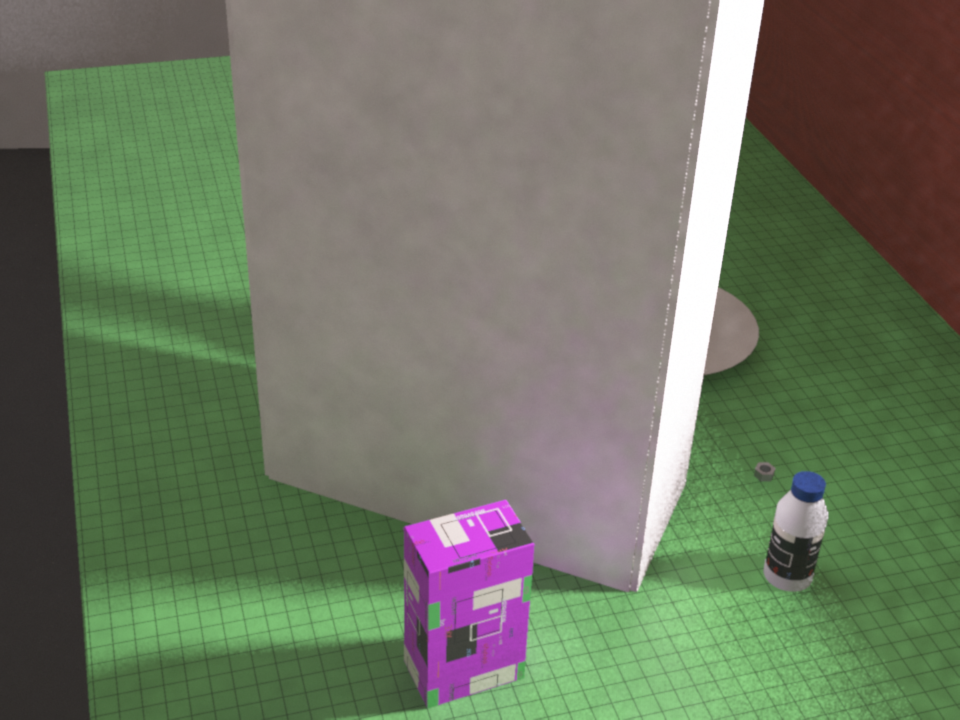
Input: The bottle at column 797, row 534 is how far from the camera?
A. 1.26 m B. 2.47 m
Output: A.
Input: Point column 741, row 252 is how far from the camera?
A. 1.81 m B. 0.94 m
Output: A.
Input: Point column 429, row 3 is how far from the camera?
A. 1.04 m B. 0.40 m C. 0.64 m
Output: A.
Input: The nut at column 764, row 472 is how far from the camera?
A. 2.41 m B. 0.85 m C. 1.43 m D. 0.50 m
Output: C.
